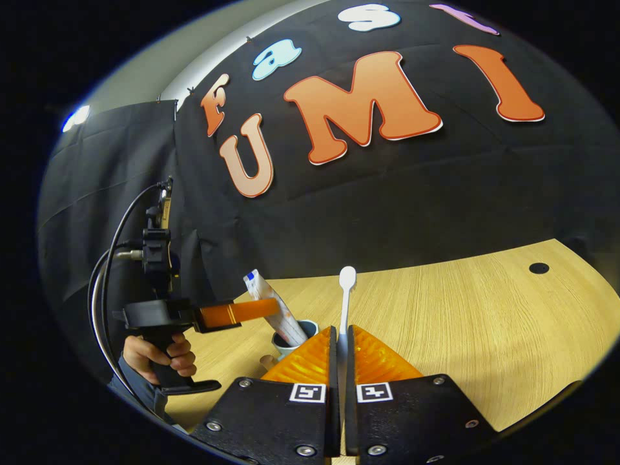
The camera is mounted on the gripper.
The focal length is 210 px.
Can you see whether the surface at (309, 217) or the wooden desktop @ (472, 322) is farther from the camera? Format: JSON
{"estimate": "surface at (309, 217)"}
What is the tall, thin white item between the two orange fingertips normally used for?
Brushing teeth
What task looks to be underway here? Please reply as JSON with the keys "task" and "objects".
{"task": "handling a toothbrush and a tube with two grippers, perhaps to put toothpaste on the brush", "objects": ["toothbrush", "tube", "cup"]}
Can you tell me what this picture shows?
A fisheye view of a light wooden table where a gripper with orange fingers holds a white toothbrush, while a hand on the left works a second gripper near a tube in a cup, in front of a black cloth with colorful letters.
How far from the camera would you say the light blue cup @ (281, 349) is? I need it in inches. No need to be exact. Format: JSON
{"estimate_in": 10}
